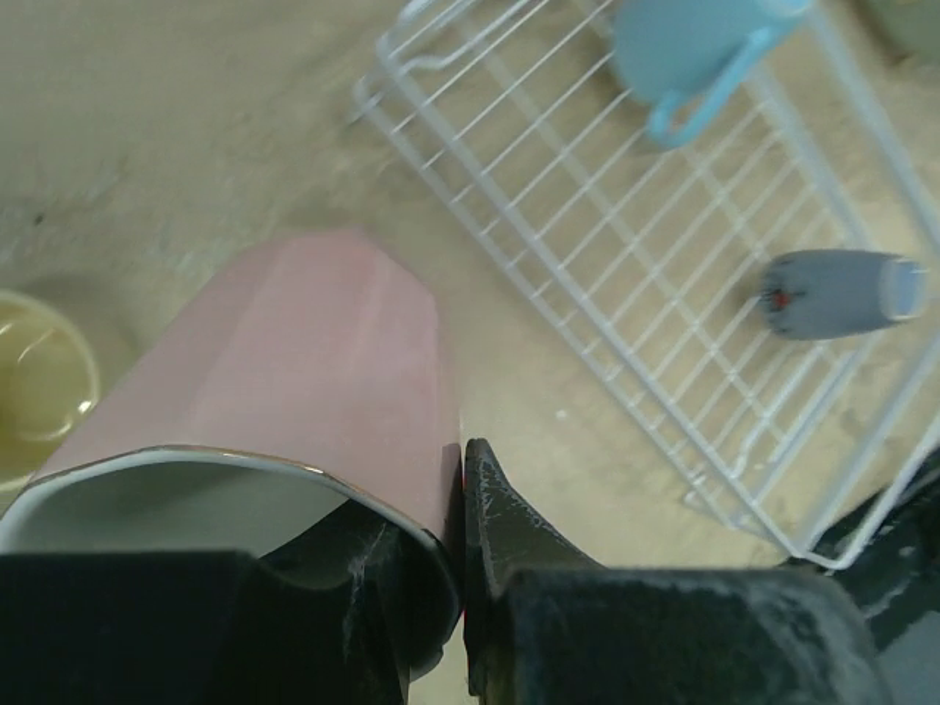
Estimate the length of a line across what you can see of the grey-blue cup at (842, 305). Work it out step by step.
Actual size ≈ 6.0 cm
Edges: (842, 250), (842, 337)
Apparent size = 337 − 250 = 87 px
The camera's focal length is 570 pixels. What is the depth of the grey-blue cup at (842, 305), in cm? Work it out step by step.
Distance = focal length × actual size / apparent size = 570 × 6.0 / 87 = 39.3 cm
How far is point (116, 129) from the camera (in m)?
0.32
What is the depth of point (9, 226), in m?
0.30
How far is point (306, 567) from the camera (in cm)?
7.1
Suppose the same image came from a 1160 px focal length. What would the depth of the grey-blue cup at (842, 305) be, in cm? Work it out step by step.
Distance = focal length × actual size / apparent size = 1160 × 6.0 / 87 = 80.0 cm
